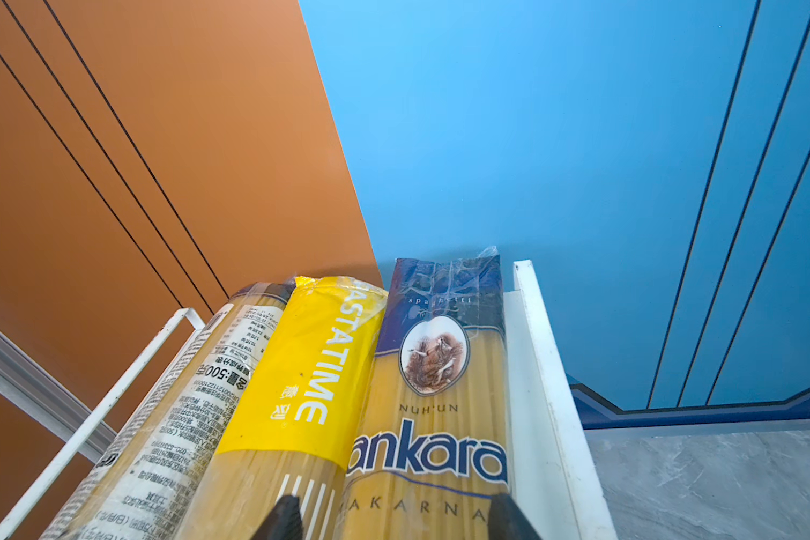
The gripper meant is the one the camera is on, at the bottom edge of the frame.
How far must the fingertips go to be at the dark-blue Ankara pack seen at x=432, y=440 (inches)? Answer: 2.6
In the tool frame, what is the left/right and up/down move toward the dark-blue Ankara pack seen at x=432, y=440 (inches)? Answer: right by 0.6; down by 1.3
